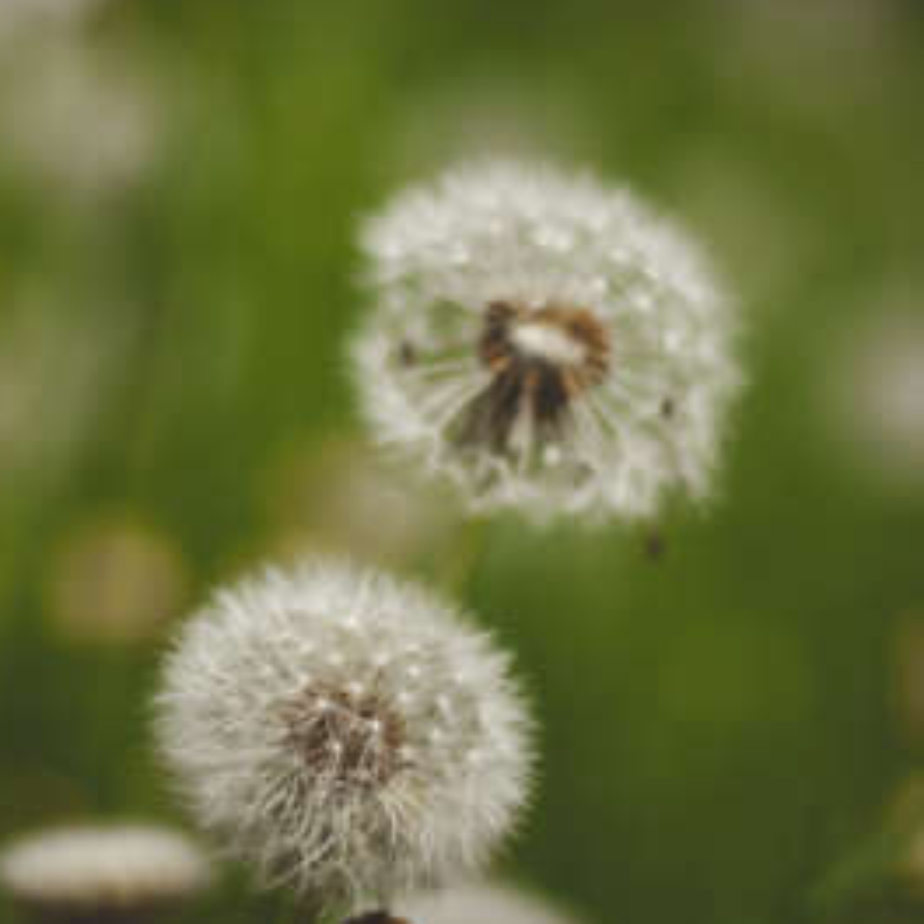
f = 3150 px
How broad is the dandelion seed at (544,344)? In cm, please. Best guess: 4.7 cm.
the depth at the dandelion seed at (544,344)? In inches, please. That's 13.7 in.
